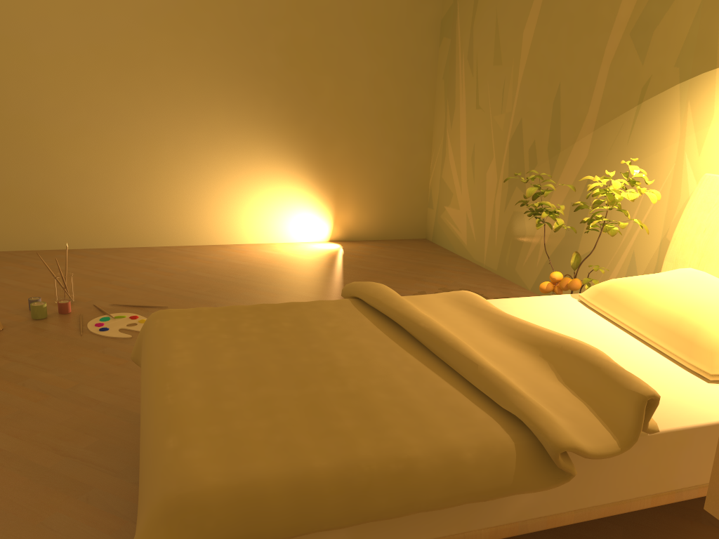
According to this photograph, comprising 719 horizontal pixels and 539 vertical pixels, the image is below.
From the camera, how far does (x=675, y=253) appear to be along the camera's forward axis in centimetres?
267

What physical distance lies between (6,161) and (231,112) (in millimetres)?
1582

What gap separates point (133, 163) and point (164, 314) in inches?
114

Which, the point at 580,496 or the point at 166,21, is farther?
the point at 166,21

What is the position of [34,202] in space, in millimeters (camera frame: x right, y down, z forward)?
(-2306, -475, 4411)

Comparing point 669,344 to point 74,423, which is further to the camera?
point 74,423

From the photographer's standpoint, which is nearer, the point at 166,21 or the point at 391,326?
the point at 391,326

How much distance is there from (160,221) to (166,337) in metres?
3.09

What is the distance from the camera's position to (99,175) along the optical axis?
4506 millimetres

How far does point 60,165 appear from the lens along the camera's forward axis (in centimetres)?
441

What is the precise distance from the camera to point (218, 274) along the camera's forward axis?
409 cm

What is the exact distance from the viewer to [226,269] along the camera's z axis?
13.8ft

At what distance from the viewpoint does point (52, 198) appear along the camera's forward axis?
4443mm

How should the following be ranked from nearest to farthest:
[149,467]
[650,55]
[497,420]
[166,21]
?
1. [149,467]
2. [497,420]
3. [650,55]
4. [166,21]

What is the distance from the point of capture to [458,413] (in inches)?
57.3

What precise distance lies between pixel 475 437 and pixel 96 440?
1.34 m

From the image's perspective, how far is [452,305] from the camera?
2.25 metres

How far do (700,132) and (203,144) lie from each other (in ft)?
10.9

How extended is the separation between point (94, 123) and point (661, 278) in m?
3.82

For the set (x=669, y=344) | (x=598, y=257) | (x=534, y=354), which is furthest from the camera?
(x=598, y=257)

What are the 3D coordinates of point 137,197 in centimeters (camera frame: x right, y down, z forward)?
(-165, -53, 463)

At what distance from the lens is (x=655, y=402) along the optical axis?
1408mm

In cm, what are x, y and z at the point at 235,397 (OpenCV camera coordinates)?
(-30, 31, 149)
